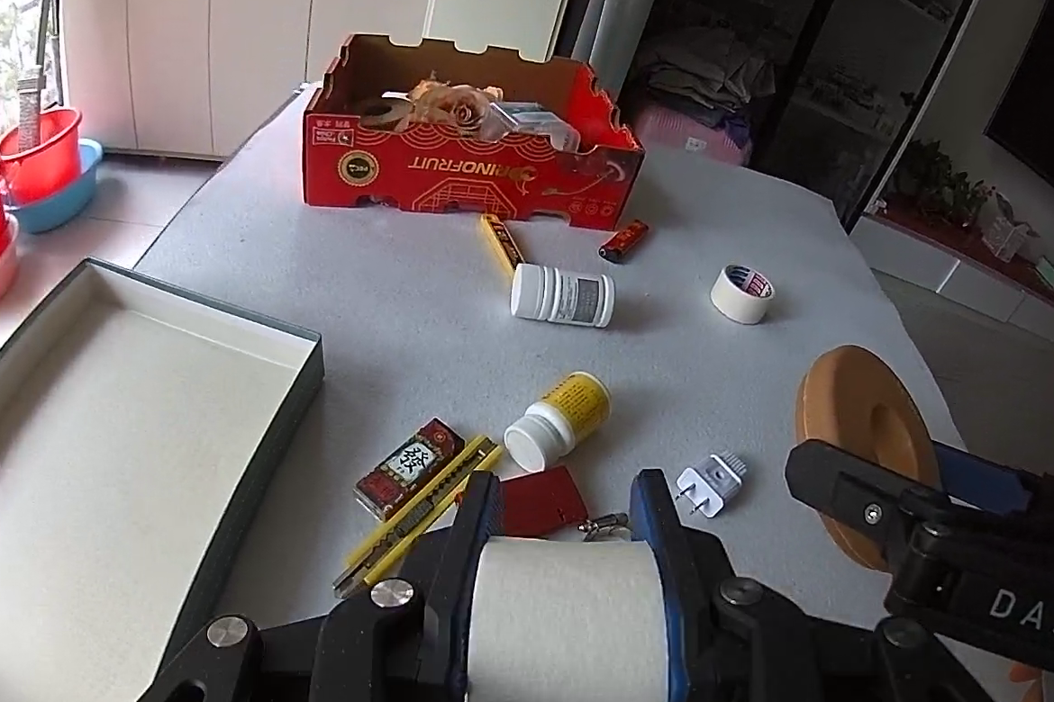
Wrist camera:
- Suppose a haze effect is added that grows stronger toward the bottom of the picture; which of the white bottle at (564, 295) or the yellow bottle at (560, 419) looks hazier?
= the yellow bottle
- Turning the image 90 degrees clockwise, in which half would the white plug at (711, 481) land, bottom or top?
= bottom
